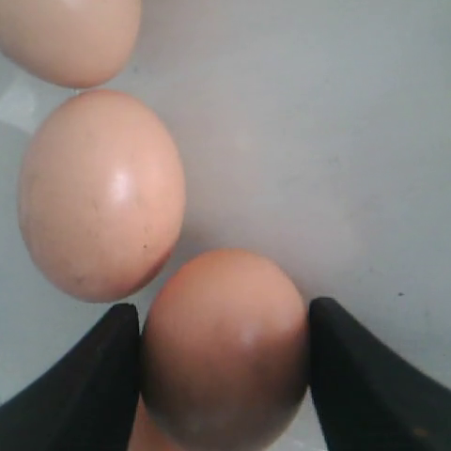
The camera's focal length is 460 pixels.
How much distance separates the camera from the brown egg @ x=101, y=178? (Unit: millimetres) 104mm, roughly.
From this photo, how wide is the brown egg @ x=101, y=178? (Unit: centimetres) Best guess: 4.1cm.
